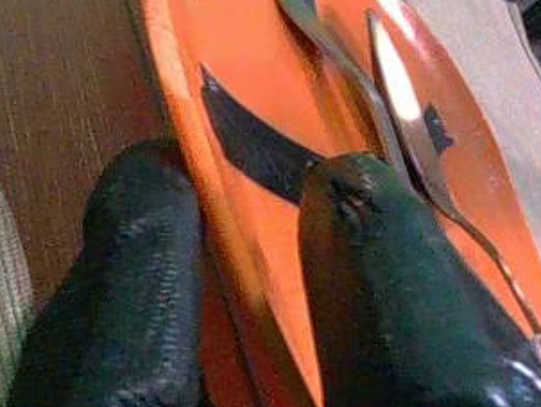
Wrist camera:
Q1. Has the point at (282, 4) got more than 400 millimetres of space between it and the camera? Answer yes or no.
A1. No

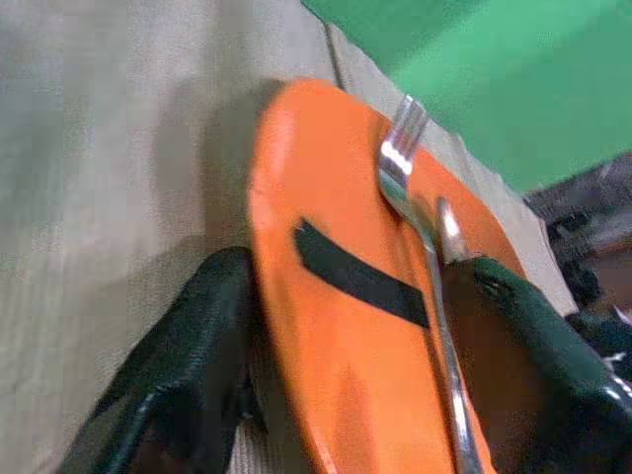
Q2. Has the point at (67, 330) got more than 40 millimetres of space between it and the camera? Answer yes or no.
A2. Yes

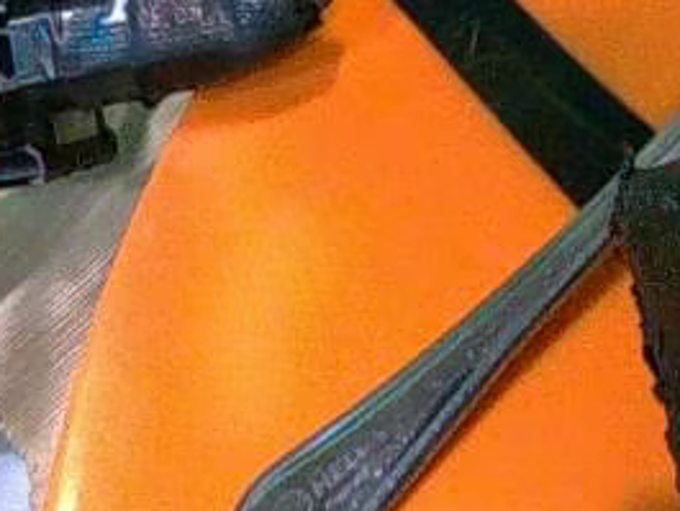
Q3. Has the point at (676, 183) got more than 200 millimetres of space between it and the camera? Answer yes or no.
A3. No

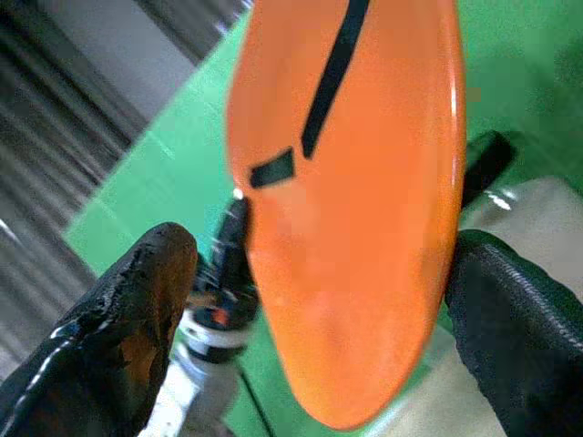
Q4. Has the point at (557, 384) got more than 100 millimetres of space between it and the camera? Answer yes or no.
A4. No

